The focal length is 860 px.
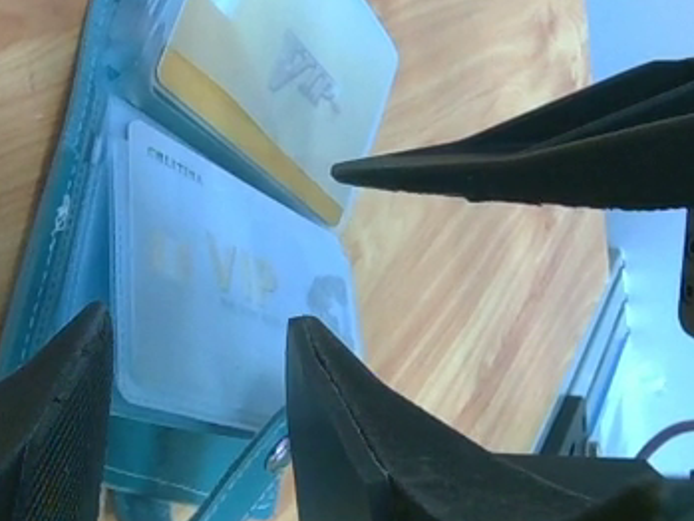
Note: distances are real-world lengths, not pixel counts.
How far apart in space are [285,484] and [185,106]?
11.8 cm

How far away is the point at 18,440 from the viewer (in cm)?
8.6

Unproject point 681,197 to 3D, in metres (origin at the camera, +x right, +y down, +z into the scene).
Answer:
(0.051, -0.010, 0.144)

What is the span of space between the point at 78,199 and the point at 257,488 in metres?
0.073

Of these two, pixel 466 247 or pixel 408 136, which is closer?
pixel 408 136

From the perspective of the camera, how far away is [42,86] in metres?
0.157

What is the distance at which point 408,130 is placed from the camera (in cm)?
32.6

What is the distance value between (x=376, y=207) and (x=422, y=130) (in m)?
0.055

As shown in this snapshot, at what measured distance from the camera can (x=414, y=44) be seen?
0.331m

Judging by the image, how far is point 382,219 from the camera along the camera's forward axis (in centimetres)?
30.4

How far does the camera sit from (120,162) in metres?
0.159

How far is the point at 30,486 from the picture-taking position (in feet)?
0.250

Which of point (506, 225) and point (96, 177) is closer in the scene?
point (96, 177)

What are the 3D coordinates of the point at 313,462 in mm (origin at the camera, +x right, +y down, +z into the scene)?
(-5, 26, 114)

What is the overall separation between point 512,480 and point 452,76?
0.303 metres

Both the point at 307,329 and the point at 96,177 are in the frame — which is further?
the point at 96,177

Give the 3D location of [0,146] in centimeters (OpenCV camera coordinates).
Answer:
(-6.3, -2.1, 14.8)

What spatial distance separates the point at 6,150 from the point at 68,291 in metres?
0.028

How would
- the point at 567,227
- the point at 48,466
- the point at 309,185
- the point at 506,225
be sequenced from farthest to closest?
the point at 567,227 > the point at 506,225 > the point at 309,185 > the point at 48,466

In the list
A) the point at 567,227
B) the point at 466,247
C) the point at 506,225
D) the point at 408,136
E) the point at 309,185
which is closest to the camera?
the point at 309,185

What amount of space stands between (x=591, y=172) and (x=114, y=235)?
3.29 inches

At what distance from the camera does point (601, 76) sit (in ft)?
2.251

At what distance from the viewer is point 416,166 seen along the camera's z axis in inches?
6.64
